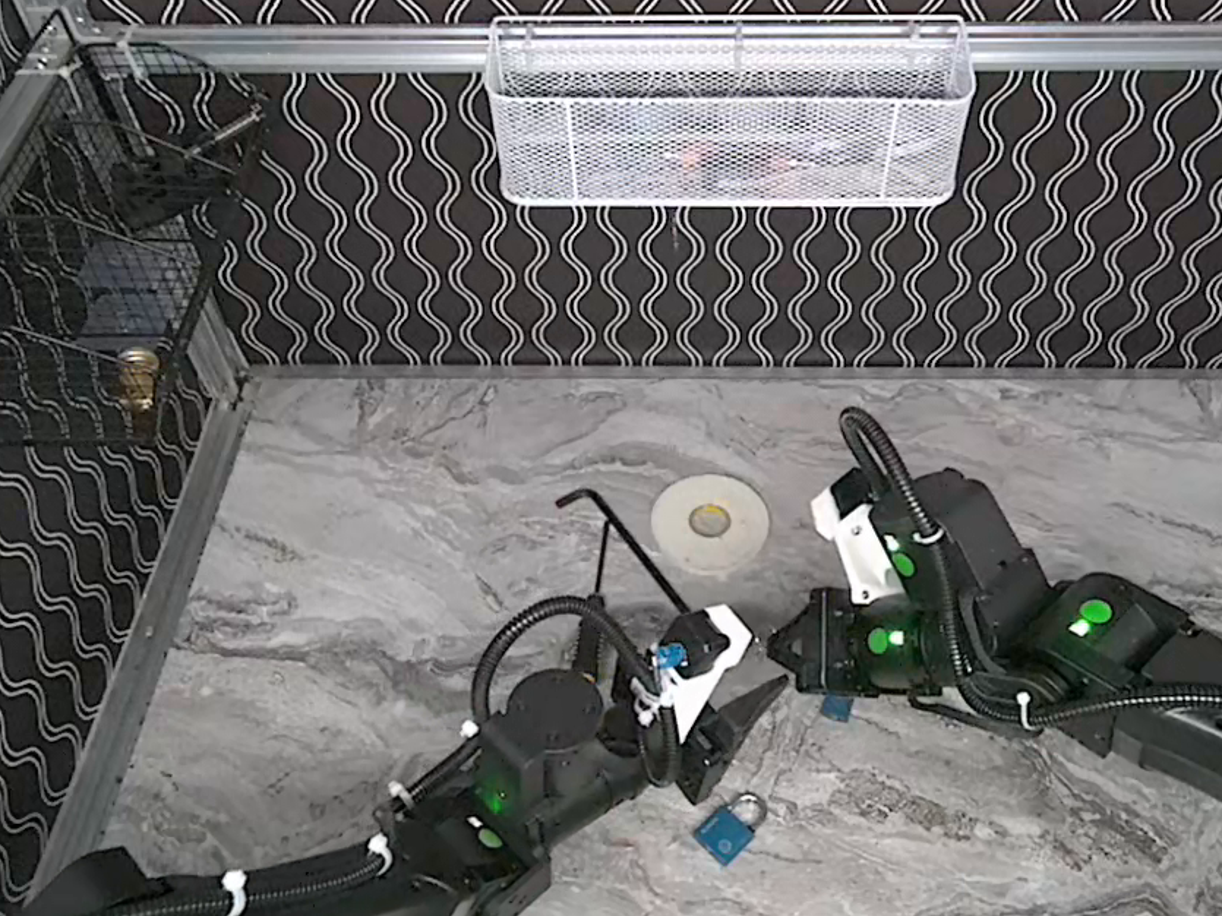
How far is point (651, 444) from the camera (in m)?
1.164
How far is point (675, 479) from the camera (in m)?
1.124
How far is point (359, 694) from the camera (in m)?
0.975
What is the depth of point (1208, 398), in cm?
120.5
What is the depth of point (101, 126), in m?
0.957
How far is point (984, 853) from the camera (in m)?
0.888
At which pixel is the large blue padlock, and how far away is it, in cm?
(731, 828), 88.9 cm
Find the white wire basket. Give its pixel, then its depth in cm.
(783, 116), 61.7 cm
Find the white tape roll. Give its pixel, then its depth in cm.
(711, 526), 108.8 cm
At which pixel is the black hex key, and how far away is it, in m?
(586, 493), 1.117 m
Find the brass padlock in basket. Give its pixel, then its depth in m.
(136, 363), 0.823 m
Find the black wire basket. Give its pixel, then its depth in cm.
(69, 306), 95.2 cm
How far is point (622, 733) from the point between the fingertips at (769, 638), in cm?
13.4
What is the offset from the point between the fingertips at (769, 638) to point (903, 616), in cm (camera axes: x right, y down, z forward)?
7.2, -2.9, -12.1
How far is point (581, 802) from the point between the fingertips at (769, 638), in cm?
17.9
